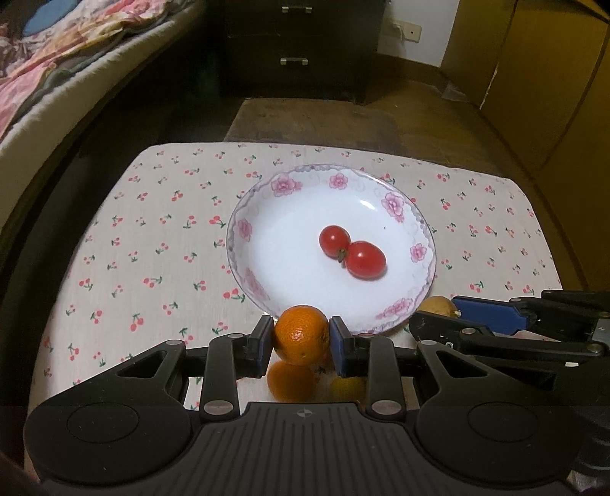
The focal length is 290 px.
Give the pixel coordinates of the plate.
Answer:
(266, 282)

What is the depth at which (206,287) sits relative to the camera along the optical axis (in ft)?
0.795

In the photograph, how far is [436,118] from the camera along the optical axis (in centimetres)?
98.0

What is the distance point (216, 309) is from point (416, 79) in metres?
1.475

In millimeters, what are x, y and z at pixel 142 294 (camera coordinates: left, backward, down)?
(149, -232, 34)

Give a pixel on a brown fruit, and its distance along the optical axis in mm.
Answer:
(435,305), 161 mm

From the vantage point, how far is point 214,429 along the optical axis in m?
0.052

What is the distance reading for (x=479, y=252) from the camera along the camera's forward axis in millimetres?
283

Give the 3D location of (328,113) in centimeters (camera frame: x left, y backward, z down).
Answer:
(-4.0, -43.9, -24.4)

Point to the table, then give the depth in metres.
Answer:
(152,244), 0.263 metres

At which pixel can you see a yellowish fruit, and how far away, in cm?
(347,387), 18.9 cm

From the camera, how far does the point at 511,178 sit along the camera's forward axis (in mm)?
758

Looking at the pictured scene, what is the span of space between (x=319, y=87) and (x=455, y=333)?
1014 mm

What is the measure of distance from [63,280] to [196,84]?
0.690m

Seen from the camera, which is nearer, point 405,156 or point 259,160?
point 259,160

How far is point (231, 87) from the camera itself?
882 millimetres

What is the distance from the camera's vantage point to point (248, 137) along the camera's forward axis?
388mm

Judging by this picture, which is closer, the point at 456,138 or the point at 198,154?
the point at 198,154

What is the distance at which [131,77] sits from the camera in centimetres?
36.3

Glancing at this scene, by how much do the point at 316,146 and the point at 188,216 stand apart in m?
0.186

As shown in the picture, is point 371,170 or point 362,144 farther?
point 362,144
